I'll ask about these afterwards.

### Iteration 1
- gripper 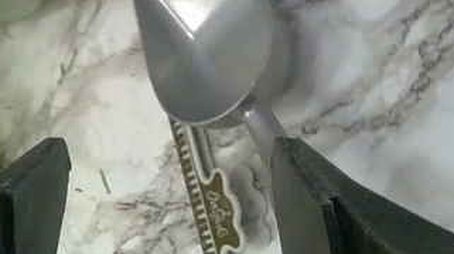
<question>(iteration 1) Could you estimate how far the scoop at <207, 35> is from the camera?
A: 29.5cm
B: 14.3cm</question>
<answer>A</answer>

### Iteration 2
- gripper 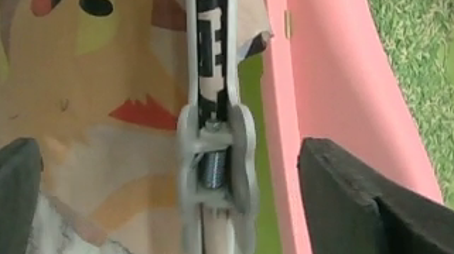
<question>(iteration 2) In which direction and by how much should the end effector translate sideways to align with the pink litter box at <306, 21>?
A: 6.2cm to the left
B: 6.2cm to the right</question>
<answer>B</answer>
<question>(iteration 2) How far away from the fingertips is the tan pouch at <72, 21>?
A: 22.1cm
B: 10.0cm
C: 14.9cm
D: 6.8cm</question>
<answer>D</answer>
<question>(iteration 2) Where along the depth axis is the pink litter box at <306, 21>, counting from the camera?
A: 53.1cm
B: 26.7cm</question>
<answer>B</answer>
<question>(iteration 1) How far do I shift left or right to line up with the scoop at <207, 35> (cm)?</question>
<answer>1.5cm to the right.</answer>
